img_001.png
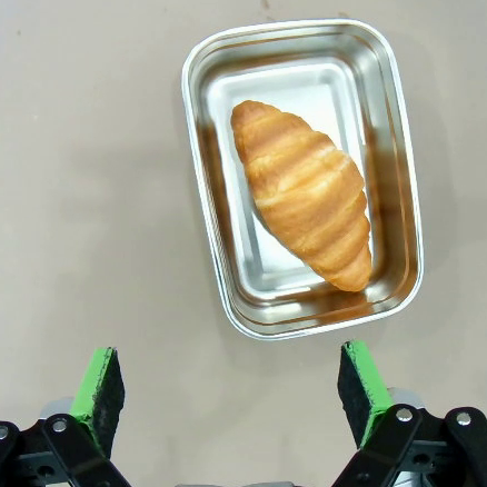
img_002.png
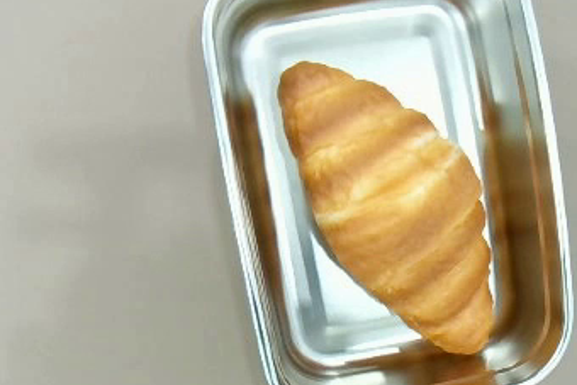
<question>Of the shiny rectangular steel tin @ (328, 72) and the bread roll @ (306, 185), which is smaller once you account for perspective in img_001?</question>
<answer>the bread roll</answer>
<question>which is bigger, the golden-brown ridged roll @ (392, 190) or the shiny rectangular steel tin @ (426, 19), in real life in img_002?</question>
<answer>the shiny rectangular steel tin</answer>
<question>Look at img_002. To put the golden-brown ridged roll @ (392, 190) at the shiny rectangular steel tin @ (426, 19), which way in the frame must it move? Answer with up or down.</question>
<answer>up</answer>
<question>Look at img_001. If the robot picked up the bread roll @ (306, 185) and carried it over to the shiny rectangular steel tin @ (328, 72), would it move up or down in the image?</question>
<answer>up</answer>
